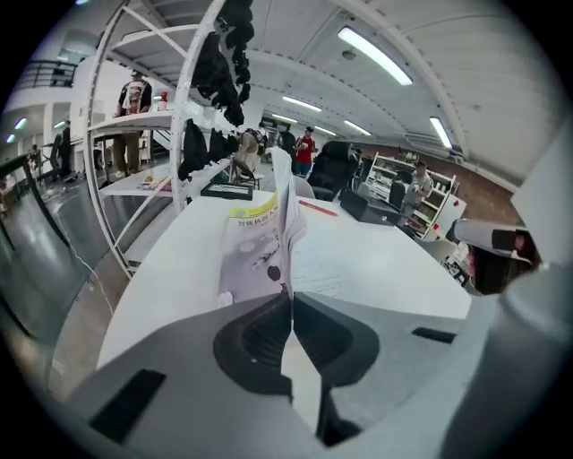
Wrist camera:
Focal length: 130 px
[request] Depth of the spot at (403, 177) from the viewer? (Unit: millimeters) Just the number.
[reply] 1292
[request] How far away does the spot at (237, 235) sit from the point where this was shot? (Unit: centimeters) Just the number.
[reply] 21.8
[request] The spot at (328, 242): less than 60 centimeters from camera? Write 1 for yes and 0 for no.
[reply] 1
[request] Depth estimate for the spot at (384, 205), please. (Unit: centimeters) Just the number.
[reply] 51.8
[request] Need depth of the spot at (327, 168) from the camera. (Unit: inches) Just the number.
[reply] 45.9
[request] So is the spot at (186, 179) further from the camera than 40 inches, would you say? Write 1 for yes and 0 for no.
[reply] 0
